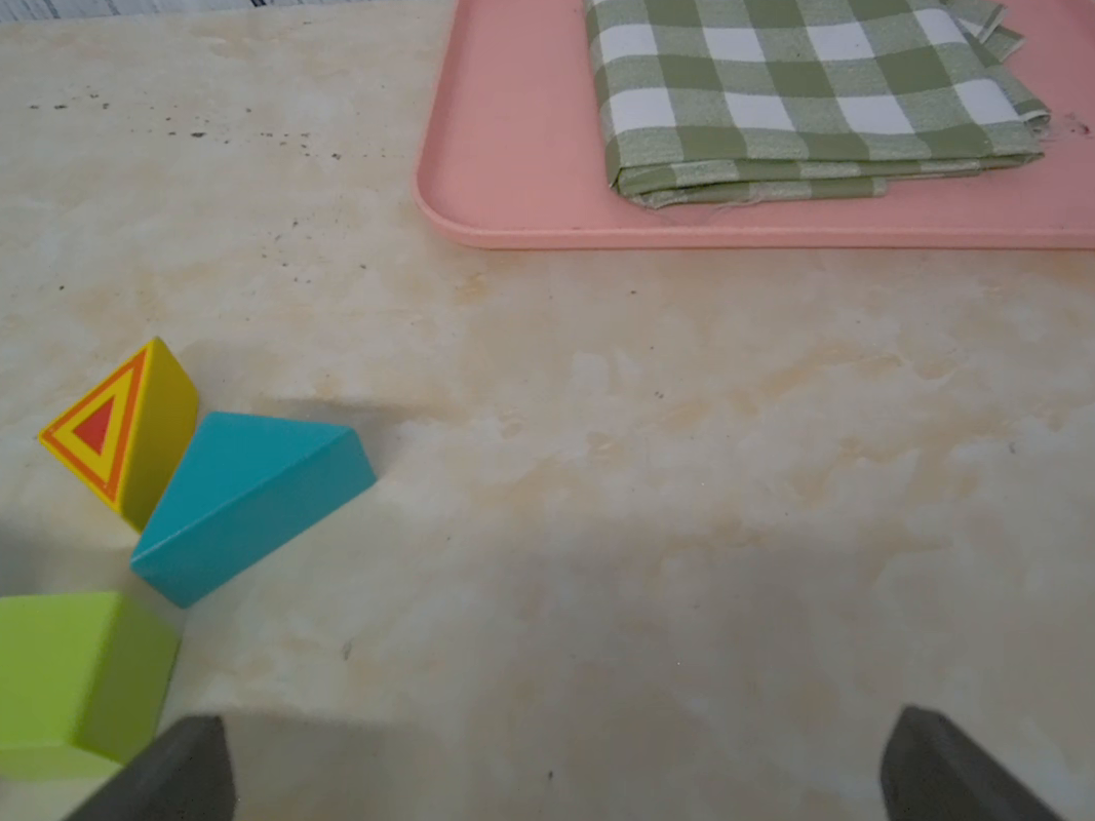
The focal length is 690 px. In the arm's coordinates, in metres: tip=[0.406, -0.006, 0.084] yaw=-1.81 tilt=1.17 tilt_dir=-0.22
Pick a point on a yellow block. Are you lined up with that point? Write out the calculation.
Yellow block: at (121, 435)
Spot straight below the gripper: (578, 813)
Gap right in the picture ~ -0.118 m
Gap up in the picture ~ 0.073 m
Picture right, in the arm's axes = (cos(yaw), sin(yaw)) = (cos(-1.81), sin(-1.81)) = (-0.237, -0.972)
Picture up, in the arm's axes = (-sin(yaw), cos(yaw)) = (0.972, -0.237)
Move = gap right * picture right + gap up * picture up = -0.118 * (-0.237, -0.972) + 0.073 * (0.972, -0.237) = (0.099, 0.097) m
Target = tip + move = (0.406, -0.006) + (0.099, 0.097) = (0.505, 0.091) m
Length of the move = sqrt(0.099**2 + 0.097**2) = 0.139 m
Lined up (within 0.02 m)? 0.139 >= 0.02, so no
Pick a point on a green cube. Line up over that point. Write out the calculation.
Green cube: at (53, 713)
Spot straight below the gripper: (578, 813)
Gap right in the picture ~ -0.105 m
Gap up in the picture ~ 0.012 m
Picture right, in the arm's axes = (cos(yaw), sin(yaw)) = (cos(-1.81), sin(-1.81)) = (-0.237, -0.972)
Picture up, in the arm's axes = (-sin(yaw), cos(yaw)) = (0.972, -0.237)
Move = gap right * picture right + gap up * picture up = -0.105 * (-0.237, -0.972) + 0.012 * (0.972, -0.237) = (0.037, 0.099) m
Target = tip + move = (0.406, -0.006) + (0.037, 0.099) = (0.443, 0.093) m
Length of the move = sqrt(0.037**2 + 0.099**2) = 0.106 m
Already lined up (within 0.02 m)? 0.106 >= 0.02, so no
